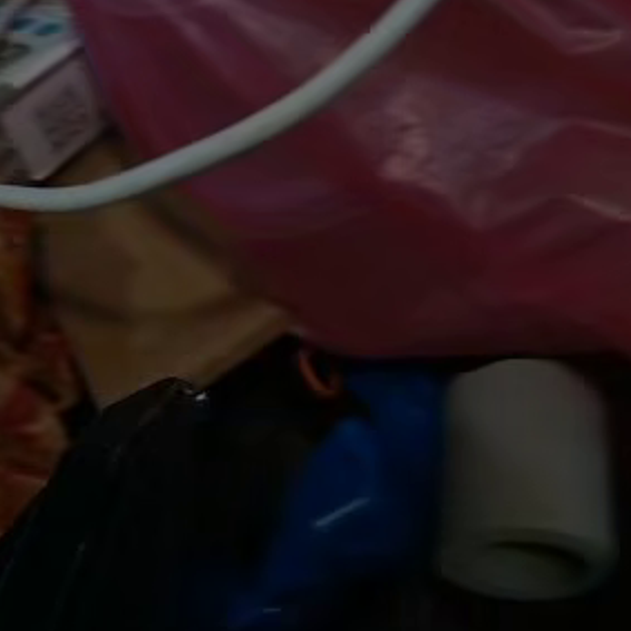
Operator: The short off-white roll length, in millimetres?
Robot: 44 millimeters.
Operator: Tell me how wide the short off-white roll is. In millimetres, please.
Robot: 29 millimeters.
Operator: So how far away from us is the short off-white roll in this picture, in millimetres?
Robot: 158 millimeters.
